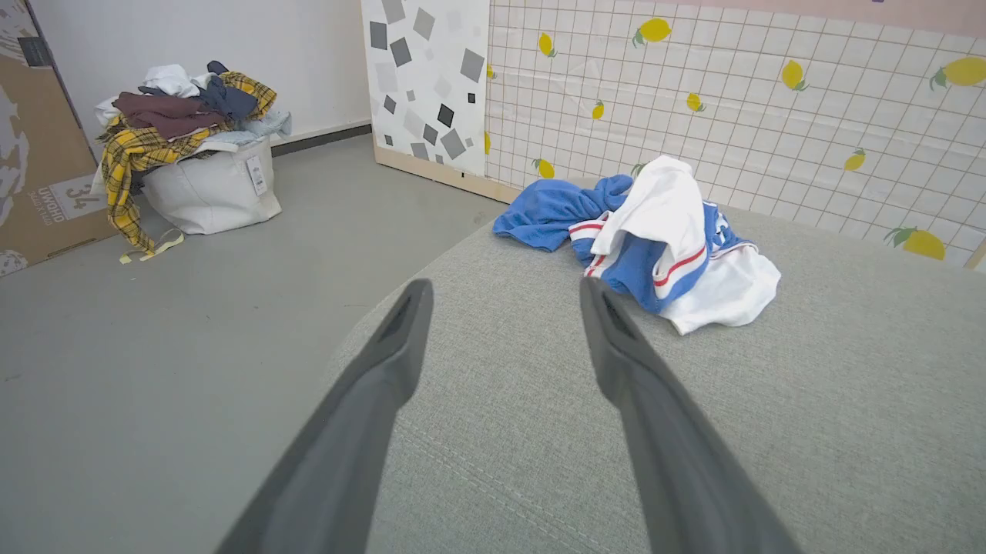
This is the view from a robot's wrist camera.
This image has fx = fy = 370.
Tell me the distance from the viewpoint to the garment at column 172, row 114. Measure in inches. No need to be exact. Roughly 35 inches.
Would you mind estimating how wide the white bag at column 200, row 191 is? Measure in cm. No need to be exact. I'd say 21 centimetres.
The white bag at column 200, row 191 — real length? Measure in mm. around 331 millimetres
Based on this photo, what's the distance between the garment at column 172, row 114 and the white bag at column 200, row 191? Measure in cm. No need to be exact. Around 21 centimetres.
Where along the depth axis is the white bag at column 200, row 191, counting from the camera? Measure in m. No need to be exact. Depth: 1.01 metres.
